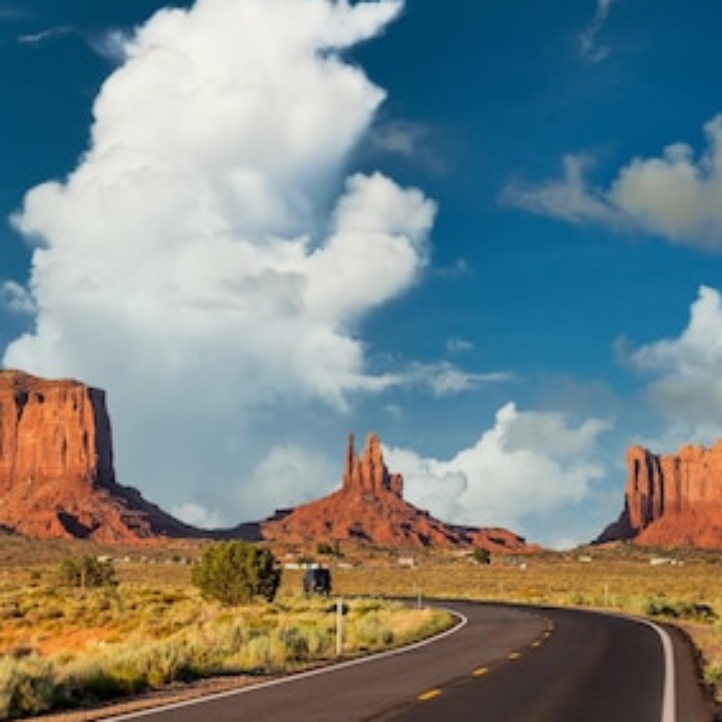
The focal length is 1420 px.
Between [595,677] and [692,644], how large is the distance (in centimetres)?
1396

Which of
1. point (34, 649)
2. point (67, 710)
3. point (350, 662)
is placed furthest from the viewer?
point (34, 649)

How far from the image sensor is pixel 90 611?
168 ft

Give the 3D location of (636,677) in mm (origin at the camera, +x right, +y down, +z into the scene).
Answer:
(5122, 5909, 28238)

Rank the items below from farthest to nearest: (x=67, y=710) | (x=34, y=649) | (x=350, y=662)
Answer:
(x=34, y=649) > (x=350, y=662) > (x=67, y=710)

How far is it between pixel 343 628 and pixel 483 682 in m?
13.0

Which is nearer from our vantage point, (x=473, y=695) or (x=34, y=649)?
(x=473, y=695)

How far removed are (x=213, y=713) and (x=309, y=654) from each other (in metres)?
14.2

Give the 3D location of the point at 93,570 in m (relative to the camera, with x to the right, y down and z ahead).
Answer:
(-14.32, 11.12, 76.15)

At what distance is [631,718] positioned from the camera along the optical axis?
69.1 feet

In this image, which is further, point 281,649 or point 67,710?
point 281,649

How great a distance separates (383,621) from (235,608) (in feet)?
39.6

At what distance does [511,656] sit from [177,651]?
301 inches

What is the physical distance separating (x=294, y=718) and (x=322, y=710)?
1231mm

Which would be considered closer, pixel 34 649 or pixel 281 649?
pixel 281 649

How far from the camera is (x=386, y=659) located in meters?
31.5

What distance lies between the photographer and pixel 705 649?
3891 centimetres

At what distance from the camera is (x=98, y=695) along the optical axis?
23528 mm

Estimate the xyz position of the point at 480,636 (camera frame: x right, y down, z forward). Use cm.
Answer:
(317, 743, 4016)

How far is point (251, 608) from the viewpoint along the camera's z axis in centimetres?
5410

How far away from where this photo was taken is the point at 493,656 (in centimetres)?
3223

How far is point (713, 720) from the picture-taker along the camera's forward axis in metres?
21.7

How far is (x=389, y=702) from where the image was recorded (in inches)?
853
